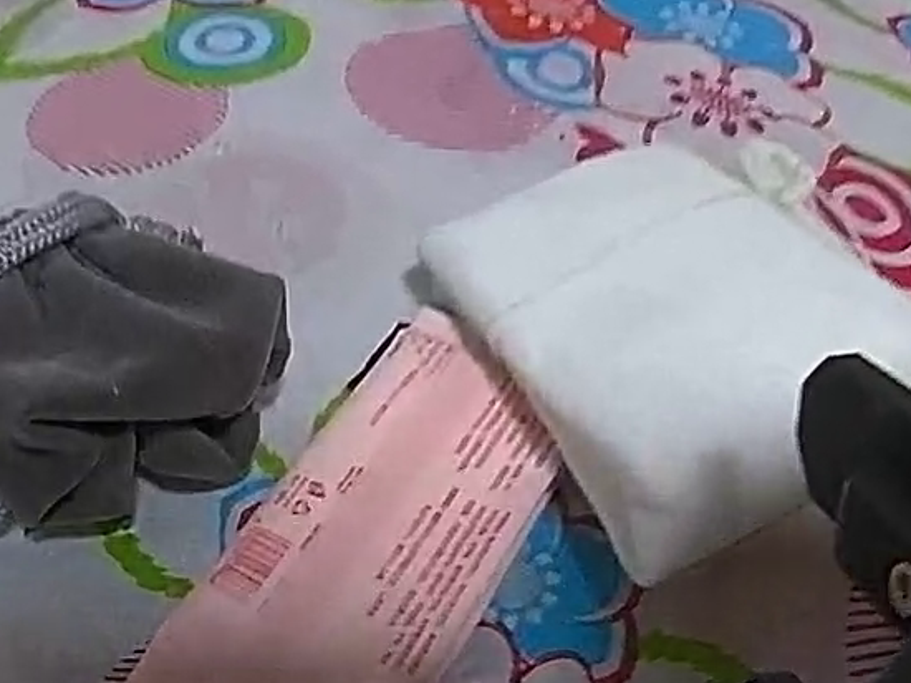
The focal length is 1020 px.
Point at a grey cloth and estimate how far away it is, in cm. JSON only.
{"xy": [118, 365], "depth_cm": 15.5}
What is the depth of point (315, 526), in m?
0.159
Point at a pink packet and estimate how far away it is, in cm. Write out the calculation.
Position in the image: (348, 589)
Opposite edges: (268, 496), (471, 629)
Size in pixels = √((471 - 268)² + (629 - 496)²) = 243 px
True size ≈ 3.8 cm
Depth = focal length × true size / size in pixels = 1020 × 3.8 / 243 = 16.0 cm
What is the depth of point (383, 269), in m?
0.216
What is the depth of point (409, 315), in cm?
20.7
